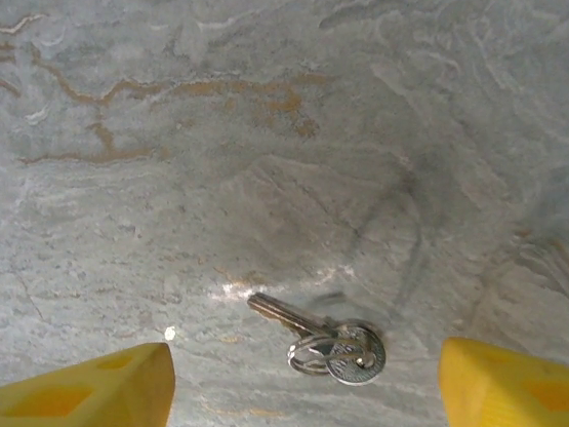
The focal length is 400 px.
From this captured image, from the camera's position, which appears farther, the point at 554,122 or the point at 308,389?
the point at 308,389

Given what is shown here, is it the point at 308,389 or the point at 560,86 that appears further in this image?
the point at 308,389

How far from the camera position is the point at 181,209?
0.356 feet

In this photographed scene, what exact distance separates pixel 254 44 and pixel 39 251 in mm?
94

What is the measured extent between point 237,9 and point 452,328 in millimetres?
91

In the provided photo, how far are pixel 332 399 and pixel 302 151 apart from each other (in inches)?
2.89

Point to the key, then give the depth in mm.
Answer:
(317, 337), 111 mm

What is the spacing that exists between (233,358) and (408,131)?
3.26 inches

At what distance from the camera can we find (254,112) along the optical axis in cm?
9.4

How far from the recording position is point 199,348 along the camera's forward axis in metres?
0.124

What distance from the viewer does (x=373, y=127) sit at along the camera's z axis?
0.088m

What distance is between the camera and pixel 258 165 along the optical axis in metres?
0.098

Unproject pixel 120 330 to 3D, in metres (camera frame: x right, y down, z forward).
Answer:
(-0.052, 0.037, 0.130)

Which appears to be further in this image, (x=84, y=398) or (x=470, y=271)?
(x=470, y=271)

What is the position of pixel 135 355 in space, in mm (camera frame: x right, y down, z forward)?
(-31, 30, 85)

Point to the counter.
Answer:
[281, 117]

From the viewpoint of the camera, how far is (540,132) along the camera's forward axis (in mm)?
79

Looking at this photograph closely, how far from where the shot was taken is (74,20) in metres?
0.099

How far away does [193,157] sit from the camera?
10.2 cm
